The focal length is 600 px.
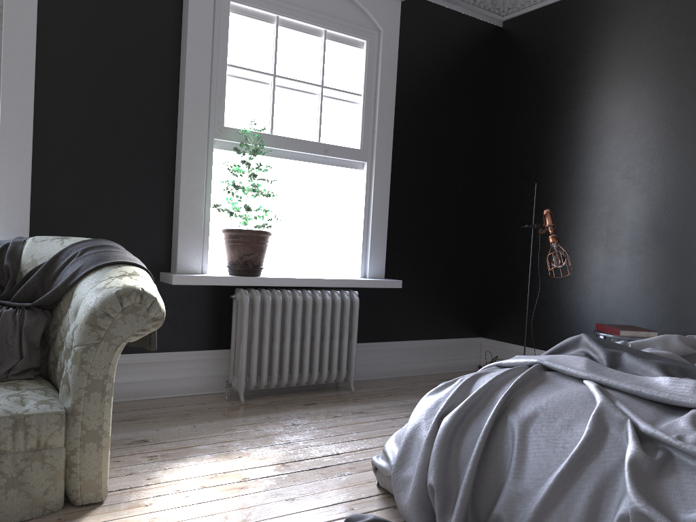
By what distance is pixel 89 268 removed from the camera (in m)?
2.89

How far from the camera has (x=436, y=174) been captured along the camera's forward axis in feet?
18.7

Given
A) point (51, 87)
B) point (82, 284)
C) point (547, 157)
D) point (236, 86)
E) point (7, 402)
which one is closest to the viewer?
point (7, 402)

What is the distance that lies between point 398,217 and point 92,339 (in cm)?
342

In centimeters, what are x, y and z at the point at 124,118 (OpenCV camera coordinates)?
(-154, -106, 413)

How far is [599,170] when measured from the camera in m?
5.11

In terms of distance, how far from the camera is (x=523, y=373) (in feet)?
8.32

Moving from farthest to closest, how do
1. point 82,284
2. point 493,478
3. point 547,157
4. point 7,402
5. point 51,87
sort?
point 547,157 → point 51,87 → point 82,284 → point 7,402 → point 493,478

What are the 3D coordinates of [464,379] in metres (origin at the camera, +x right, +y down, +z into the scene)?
(0.53, 0.48, 2.73)

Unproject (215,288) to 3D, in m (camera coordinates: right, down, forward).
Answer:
(-1.01, 0.12, 4.58)

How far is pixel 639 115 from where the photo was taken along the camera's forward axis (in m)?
4.83

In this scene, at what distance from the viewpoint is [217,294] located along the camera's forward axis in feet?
15.1

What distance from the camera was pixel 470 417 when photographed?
2484 millimetres

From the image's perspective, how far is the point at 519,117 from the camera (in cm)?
585

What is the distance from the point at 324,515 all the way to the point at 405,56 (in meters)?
4.15

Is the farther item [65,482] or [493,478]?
[65,482]

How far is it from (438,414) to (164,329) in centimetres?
253

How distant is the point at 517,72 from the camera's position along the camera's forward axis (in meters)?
5.88

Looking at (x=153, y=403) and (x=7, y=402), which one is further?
(x=153, y=403)

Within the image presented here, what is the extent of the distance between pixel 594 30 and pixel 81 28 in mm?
4091

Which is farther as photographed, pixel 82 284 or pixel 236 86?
pixel 236 86

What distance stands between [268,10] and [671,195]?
11.0 feet

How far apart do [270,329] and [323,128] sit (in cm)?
169
